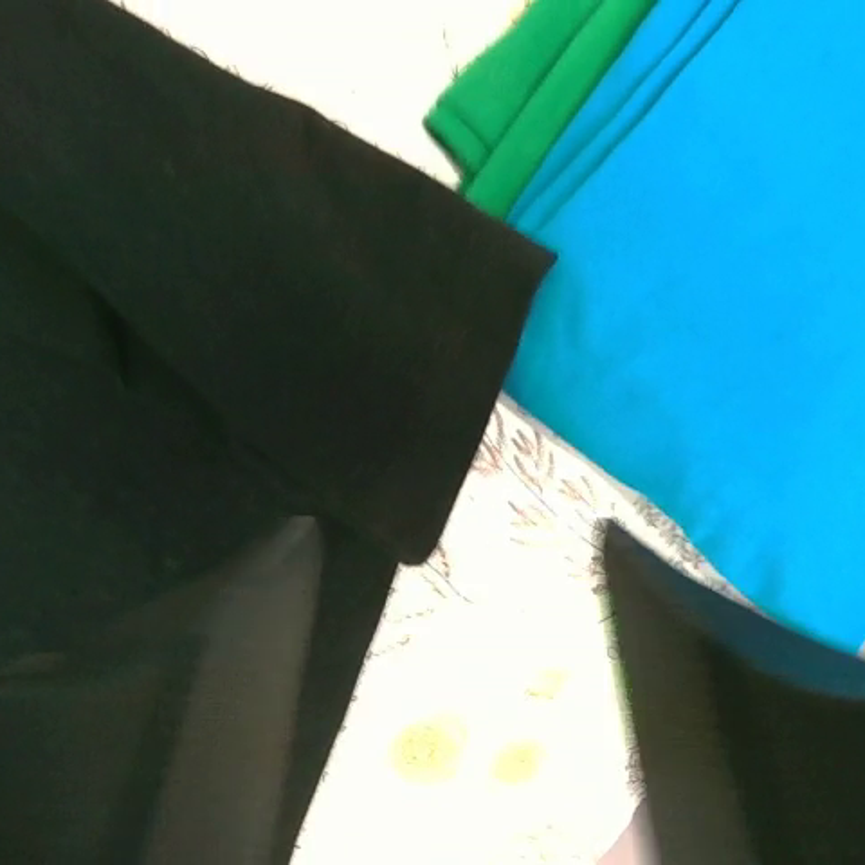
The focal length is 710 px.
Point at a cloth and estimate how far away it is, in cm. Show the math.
Location: (501, 116)
Edge pixels: (489, 49), (576, 110)
Size in pixels = sqrt((576 - 489)^2 + (110 - 49)^2) = 106 px
Actual size ≈ 3.3 cm
Distance = focal length * actual size / size in pixels = 710 * 3.3 / 106 = 22.1 cm
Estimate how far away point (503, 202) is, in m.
0.216
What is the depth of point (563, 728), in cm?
29.5
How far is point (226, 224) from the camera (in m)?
0.198
